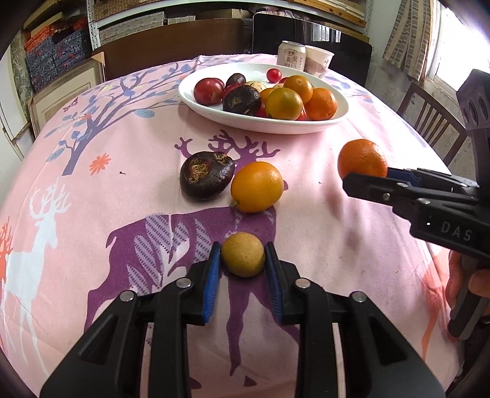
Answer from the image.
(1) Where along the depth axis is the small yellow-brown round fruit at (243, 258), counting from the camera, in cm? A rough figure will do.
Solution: 11 cm, roughly.
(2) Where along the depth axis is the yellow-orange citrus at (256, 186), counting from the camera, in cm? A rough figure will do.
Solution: 13 cm, roughly.
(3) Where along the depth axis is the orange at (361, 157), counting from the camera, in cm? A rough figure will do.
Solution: 12 cm, roughly.
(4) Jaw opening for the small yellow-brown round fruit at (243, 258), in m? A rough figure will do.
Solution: Something like 0.03 m.
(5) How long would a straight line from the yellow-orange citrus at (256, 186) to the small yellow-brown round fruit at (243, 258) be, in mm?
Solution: Around 48 mm.
